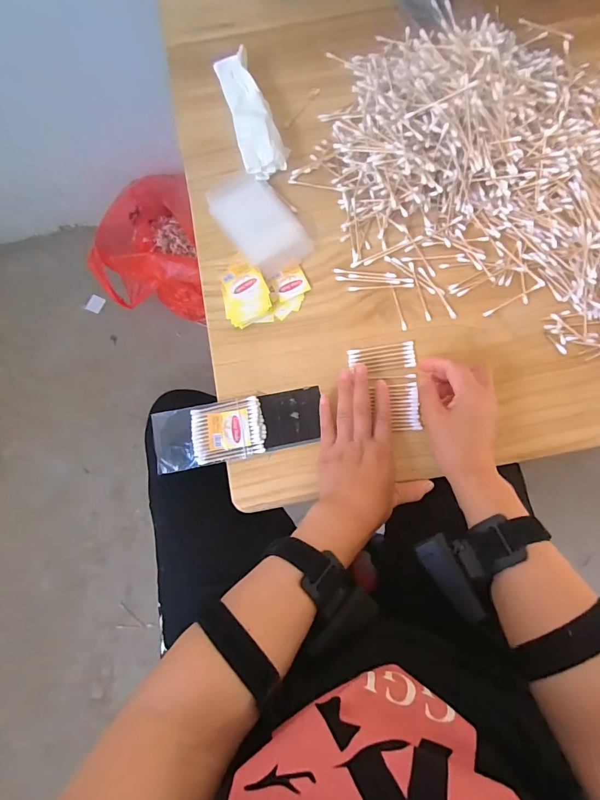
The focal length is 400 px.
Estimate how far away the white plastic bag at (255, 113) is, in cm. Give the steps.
Endpoints: (224, 58), (273, 175)
Physical size ~ 15.2 cm
Apparent size = sqrt((273 - 224)**2 + (175 - 58)**2) = 127 px
Distance from the camera = focal length * physical size / apparent size = 400 * 15.2 / 127 = 47.9 cm
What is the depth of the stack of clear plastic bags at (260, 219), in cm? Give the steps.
Endpoints: (226, 183), (295, 265)
Physical size ~ 12.6 cm
Apparent size = sqrt((295 - 226)**2 + (265 - 183)**2) = 107 px
Distance from the camera = focal length * physical size / apparent size = 400 * 12.6 / 107 = 47.1 cm
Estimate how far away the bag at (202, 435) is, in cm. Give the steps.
Endpoints: (153, 444), (265, 425)
Physical size ~ 11.9 cm
Apparent size = sqrt((265 - 153)**2 + (444 - 425)**2) = 114 px
Distance from the camera = focal length * physical size / apparent size = 400 * 11.9 / 114 = 41.8 cm
